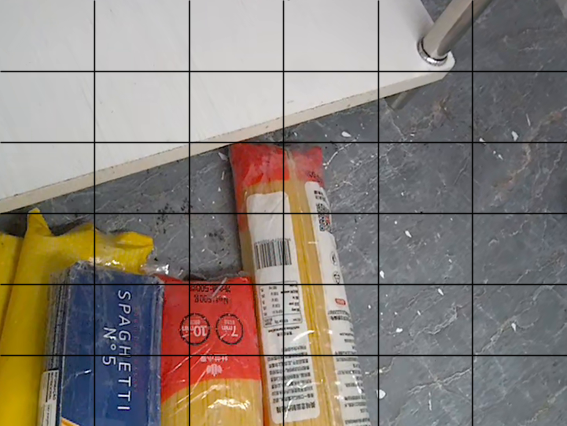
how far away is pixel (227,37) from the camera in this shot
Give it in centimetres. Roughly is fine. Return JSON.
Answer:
{"value_cm": 42}
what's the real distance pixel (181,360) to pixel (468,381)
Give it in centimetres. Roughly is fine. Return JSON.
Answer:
{"value_cm": 25}
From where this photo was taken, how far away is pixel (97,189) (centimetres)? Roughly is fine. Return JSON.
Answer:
{"value_cm": 40}
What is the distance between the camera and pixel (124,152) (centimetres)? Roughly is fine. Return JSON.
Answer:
{"value_cm": 35}
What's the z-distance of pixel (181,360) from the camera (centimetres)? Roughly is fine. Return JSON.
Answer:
{"value_cm": 34}
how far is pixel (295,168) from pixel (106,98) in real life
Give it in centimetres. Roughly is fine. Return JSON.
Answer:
{"value_cm": 15}
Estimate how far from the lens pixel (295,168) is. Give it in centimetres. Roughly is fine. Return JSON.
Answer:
{"value_cm": 43}
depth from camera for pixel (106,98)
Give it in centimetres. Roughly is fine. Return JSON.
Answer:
{"value_cm": 36}
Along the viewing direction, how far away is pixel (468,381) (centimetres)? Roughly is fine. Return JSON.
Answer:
{"value_cm": 45}
